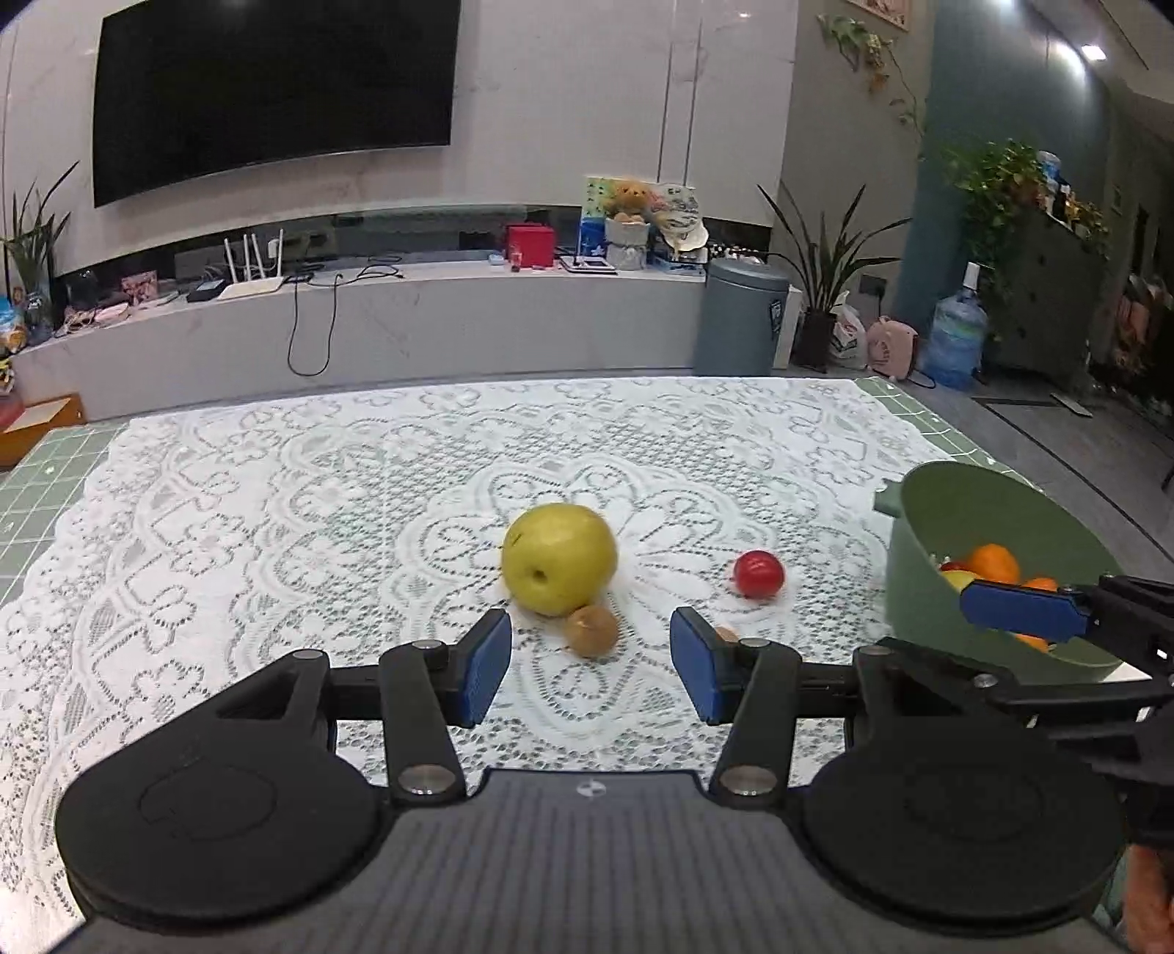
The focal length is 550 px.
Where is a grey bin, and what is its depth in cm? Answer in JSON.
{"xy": [743, 303], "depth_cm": 145.2}
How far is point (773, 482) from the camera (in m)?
0.437
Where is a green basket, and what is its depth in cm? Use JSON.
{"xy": [952, 508], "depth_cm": 33.4}
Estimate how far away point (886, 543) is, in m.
0.377
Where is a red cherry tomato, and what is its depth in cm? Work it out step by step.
Position in the image: (760, 574)
Edge pixels: (759, 550), (759, 598)
Size in pixels = 598 - 550 = 48 px
Physical size ≈ 2.9 cm
Depth = focal length · physical size / size in pixels = 550 · 2.9 / 48 = 33.2 cm
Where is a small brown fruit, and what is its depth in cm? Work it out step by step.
Position in the image: (593, 627)
Edge pixels: (568, 644), (617, 619)
Size in pixels = √((617 - 568)² + (644 - 619)²) = 55 px
Physical size ≈ 2.7 cm
Depth = focal length · physical size / size in pixels = 550 · 2.7 / 55 = 27.0 cm
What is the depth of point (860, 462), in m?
0.484
